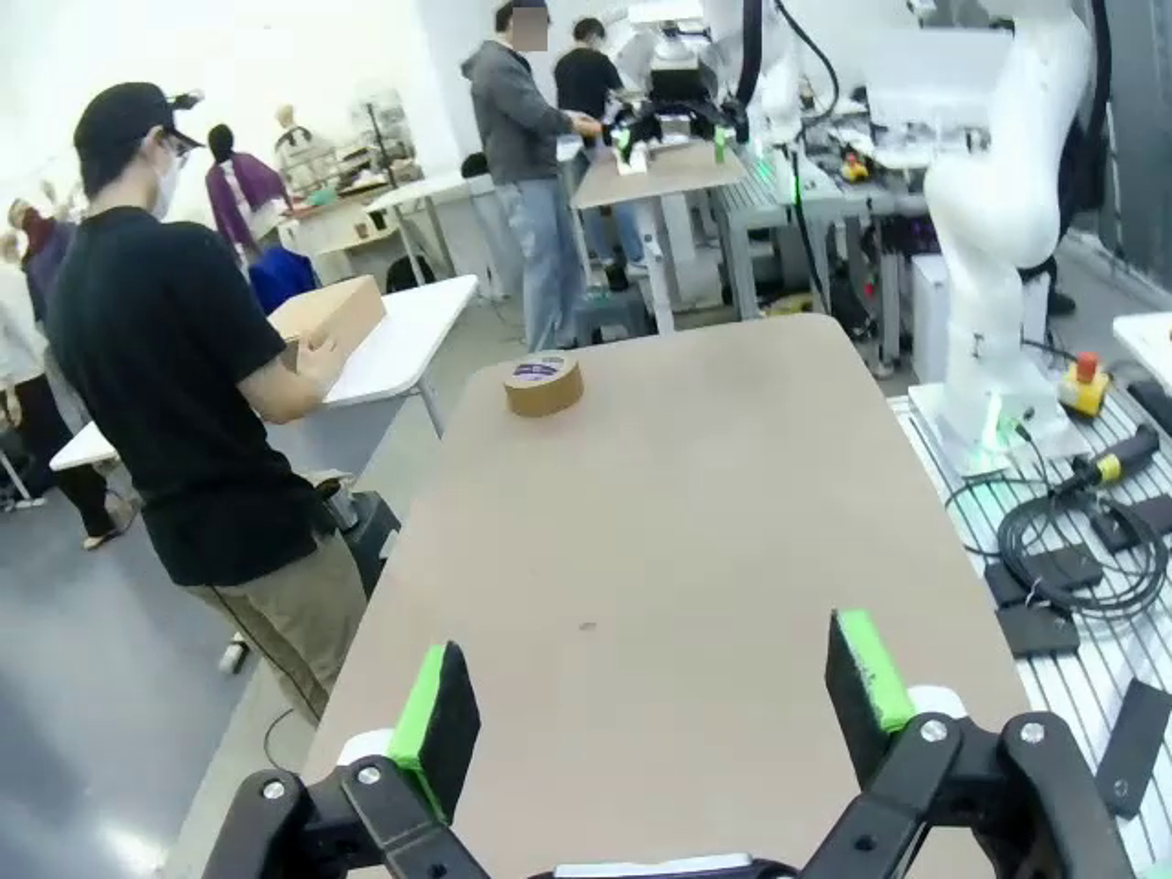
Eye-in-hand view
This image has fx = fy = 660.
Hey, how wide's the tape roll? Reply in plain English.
A grasp on the tape roll requires a jaw opening of about 0.104 meters.
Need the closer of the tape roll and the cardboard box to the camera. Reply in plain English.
For the tape roll versus the cardboard box, closer to the camera is the tape roll.
